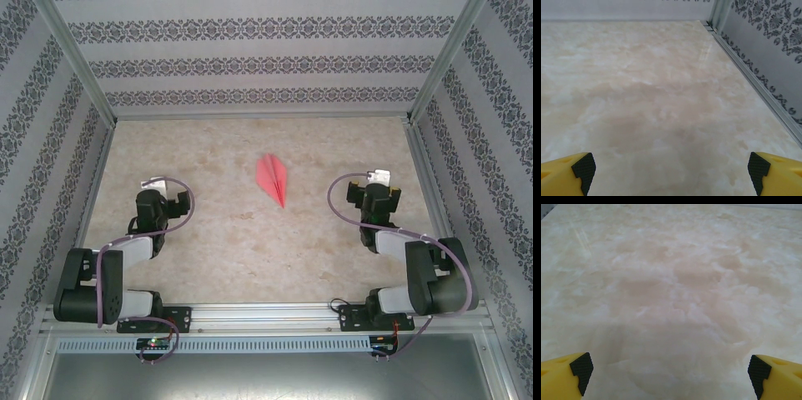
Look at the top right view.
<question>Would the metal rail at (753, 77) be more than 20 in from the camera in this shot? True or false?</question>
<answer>false</answer>
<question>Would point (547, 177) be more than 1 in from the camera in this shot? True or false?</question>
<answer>true</answer>
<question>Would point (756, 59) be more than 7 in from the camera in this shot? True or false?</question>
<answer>true</answer>
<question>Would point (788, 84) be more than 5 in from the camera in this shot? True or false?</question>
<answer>true</answer>
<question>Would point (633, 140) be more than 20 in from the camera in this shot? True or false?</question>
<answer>false</answer>
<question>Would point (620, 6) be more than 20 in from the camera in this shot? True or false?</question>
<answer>false</answer>
